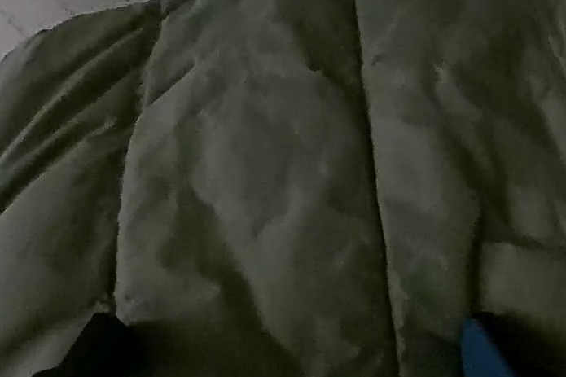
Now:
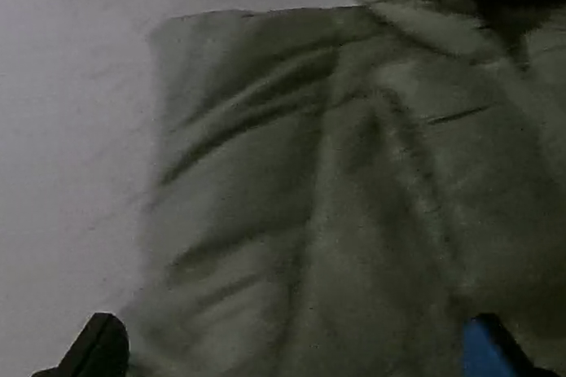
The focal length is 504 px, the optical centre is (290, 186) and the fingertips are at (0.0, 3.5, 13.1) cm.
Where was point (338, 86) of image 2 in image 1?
[151, 76]
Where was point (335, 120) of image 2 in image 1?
[145, 123]
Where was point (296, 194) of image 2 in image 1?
[89, 257]
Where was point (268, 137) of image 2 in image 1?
[48, 185]
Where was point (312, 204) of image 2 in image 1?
[115, 264]
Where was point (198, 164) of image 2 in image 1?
out of view
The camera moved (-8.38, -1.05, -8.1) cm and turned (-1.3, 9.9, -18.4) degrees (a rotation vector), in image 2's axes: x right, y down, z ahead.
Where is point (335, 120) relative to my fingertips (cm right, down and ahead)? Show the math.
Match in image 1: (145, 123)
Lens distortion: small
Corrected for the turn = (145, 123) rotated by (1.3, -9.9, 18.4) degrees = (77, 47)
Shift in x = 77 - 335 = -258 px
Pixels from centre = 77 - 290 = -213 px
Depth = (focal length · move right - pixels from centre · move ahead) / shift = (504 · (-8.38) - (-213) · (-8.1)) / (-258) = (-4223.52 - 1725.3) / (-258) = -5948.82 / (-258) = 23.1 cm
Right of the camera = (x - centre x) · depth / focal length = (335 - 290) · 23.1 / 504 = 2.1 cm
Down from the camera = (y - centre y) · depth / focal length = (120 - 186) · 23.1 / 504 = -3.0 cm
From the fingertips = (right, down, depth) - fingertips = (2.1, -3.0, 23.1) - (0.0, 3.5, 13.1) = (2.1, -6.5, 10.0) cm
If I closed now, would that point be between the fingertips? no
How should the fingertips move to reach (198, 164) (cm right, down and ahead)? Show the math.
Match in image 1: out of view, so can't triangulate
Estimated depth ≈ 19.8 cm
Right of the camera = (x - centre x) · depth / focal length = (198 - 290) · 19.8 / 504 = -3.6 cm
Down from the camera = (y - centre y) · depth / focal length = (164 - 186) · 19.8 / 504 = -0.9 cm
From the fingertips = (right, down, depth) - fingertips = (-3.6, -0.9, 19.8) - (0.0, 3.5, 13.1) = (-3.6, -4.4, 6.7) cm
If I closed now, would that point be between the fingertips? no
